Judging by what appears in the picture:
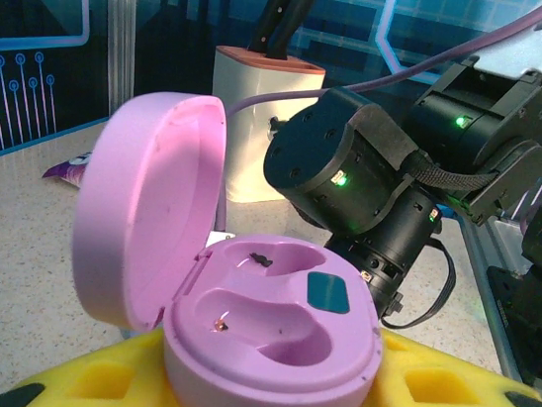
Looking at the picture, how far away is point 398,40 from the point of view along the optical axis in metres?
0.65

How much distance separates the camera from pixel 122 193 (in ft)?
0.23

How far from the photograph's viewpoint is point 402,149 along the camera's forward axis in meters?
0.21

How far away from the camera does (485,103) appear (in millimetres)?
230

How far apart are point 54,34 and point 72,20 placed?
1.89 inches

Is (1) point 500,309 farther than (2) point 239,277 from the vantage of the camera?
Yes

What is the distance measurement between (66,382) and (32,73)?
0.71 metres

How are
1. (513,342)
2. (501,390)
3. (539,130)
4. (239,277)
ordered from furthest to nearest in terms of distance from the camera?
(513,342) → (539,130) → (239,277) → (501,390)

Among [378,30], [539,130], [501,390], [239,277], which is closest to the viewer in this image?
[501,390]

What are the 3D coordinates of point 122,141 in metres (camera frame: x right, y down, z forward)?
(-0.029, -0.012, 0.073)

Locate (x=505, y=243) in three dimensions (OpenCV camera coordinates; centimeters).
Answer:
(37.9, 6.4, 62.1)

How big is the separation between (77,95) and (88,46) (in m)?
0.10

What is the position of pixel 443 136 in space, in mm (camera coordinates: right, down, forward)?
(106, -41, 238)

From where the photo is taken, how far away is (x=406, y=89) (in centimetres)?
67.5

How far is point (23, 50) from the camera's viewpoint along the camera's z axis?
0.60 metres

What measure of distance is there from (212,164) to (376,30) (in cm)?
63.1

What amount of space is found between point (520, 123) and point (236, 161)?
382 mm

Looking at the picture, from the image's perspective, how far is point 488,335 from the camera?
1.374ft

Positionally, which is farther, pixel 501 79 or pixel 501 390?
pixel 501 79

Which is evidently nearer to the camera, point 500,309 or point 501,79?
point 501,79

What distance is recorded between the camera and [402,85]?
67.5 cm

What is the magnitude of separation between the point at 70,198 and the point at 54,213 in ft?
0.13

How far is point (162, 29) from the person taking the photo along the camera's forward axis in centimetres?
76.2
